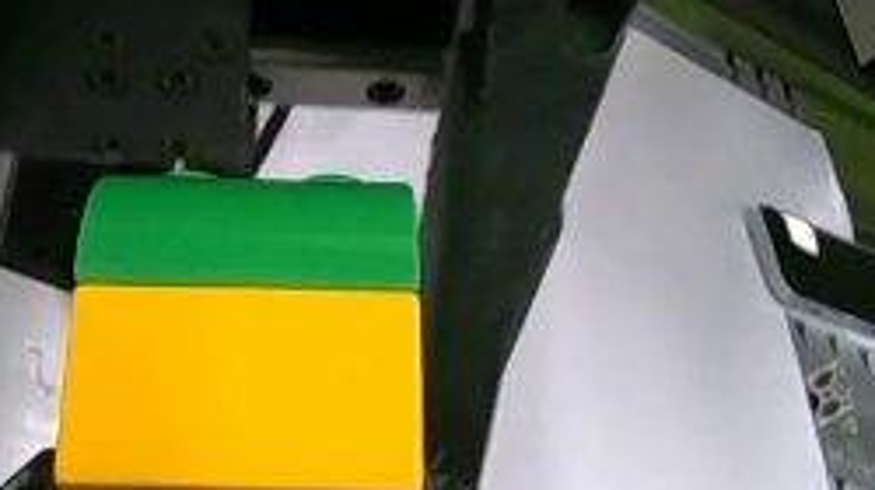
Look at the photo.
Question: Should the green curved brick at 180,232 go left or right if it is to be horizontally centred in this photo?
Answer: right

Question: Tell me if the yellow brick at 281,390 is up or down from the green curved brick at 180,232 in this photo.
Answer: down

